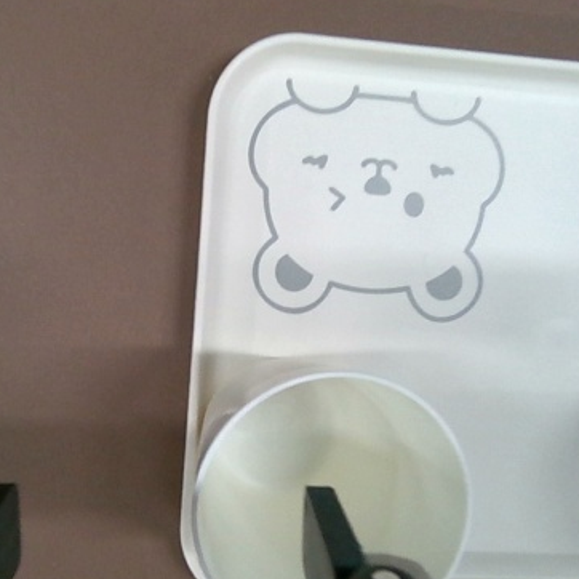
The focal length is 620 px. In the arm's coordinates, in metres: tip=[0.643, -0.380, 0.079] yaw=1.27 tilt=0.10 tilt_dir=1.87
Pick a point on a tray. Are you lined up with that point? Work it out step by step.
Tray: at (469, 229)
Going straight down, the gripper lands at: (156, 446)
Offset right in the image ~ 0.127 m
Offset up in the image ~ 0.083 m
Image right, in the arm's axes = (cos(yaw), sin(yaw)) = (cos(1.27), sin(1.27)) = (0.296, 0.955)
Image up, in the arm's axes = (-sin(yaw), cos(yaw)) = (-0.955, 0.296)
Move = offset right * image right + offset up * image up = 0.127 * (0.296, 0.955) + 0.083 * (-0.955, 0.296) = (-0.042, 0.146) m
Target = tip + move = (0.643, -0.380) + (-0.042, 0.146) = (0.601, -0.234) m
Distance to move = sqrt((-0.042)**2 + 0.146**2) = 0.152 m
Lined up (within 0.02 m)? 0.152 >= 0.02, so no
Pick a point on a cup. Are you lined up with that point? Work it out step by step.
Cup: at (291, 426)
Going straight down, the gripper lands at: (156, 446)
Offset right in the image ~ 0.052 m
Offset up in the image ~ 0.007 m
Image right, in the arm's axes = (cos(yaw), sin(yaw)) = (cos(1.27), sin(1.27)) = (0.296, 0.955)
Image up, in the arm's axes = (-sin(yaw), cos(yaw)) = (-0.955, 0.296)
Move = offset right * image right + offset up * image up = 0.052 * (0.296, 0.955) + 0.007 * (-0.955, 0.296) = (0.009, 0.052) m
Target = tip + move = (0.643, -0.380) + (0.009, 0.052) = (0.652, -0.328) m
Distance to move = sqrt(0.009**2 + 0.052**2) = 0.053 m
Lined up (within 0.02 m)? 0.053 >= 0.02, so no
